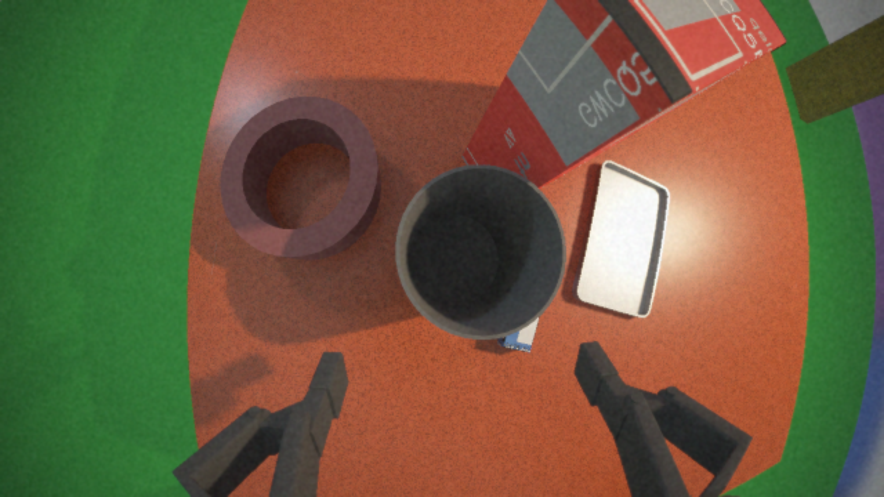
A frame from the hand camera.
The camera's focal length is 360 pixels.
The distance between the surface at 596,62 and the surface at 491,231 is 17.7 cm.
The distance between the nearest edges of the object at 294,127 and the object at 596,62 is 6.6 cm.
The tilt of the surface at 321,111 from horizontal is 0 deg.
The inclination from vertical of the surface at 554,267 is 4 deg.
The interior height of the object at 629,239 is 0.8 cm.
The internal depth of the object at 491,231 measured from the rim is 10.1 cm.
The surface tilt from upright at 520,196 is 3 deg.
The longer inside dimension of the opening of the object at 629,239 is 12.2 cm.
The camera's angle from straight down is 8 deg.
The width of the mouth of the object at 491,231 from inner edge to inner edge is 8.2 cm.
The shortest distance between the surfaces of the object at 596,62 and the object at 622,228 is 0.8 cm.
